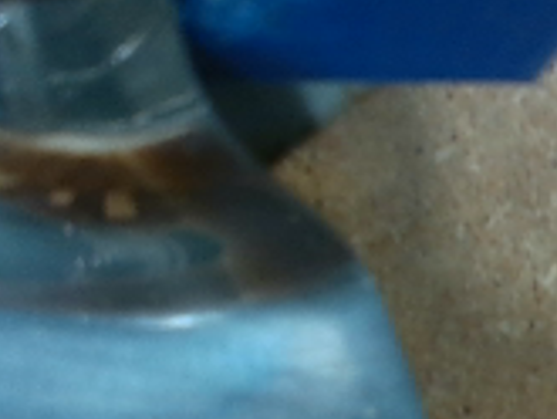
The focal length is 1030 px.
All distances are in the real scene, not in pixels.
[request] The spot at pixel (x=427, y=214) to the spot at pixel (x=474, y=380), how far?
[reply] 26 mm
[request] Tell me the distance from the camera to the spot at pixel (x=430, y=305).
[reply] 143 mm
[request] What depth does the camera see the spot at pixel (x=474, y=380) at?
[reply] 146 mm
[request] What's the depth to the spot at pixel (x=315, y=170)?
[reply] 139 mm
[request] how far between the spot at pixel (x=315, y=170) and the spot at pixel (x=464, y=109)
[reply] 22 mm
